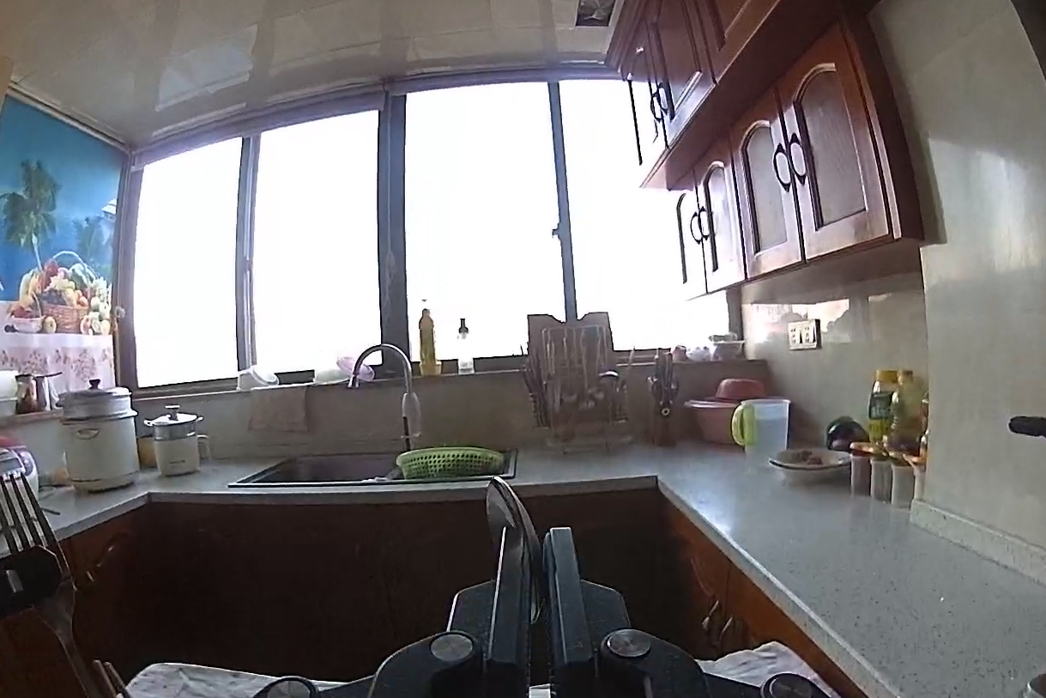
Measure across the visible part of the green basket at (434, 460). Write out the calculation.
True size ≈ 26.5 cm
Edge pixels: (398, 465), (504, 459)
Apparent size = √((504 − 398)² + (465 − 459)²) = 106 px
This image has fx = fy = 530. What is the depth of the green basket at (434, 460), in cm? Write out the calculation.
Distance = focal length × true size / apparent size = 530 × 26.5 / 106 = 132.5 cm
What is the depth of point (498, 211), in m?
1.802
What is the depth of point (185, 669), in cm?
41.7
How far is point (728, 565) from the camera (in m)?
0.748
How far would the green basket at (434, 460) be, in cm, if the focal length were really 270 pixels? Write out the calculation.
Distance = focal length × true size / apparent size = 270 × 26.5 / 106 = 67.5 cm
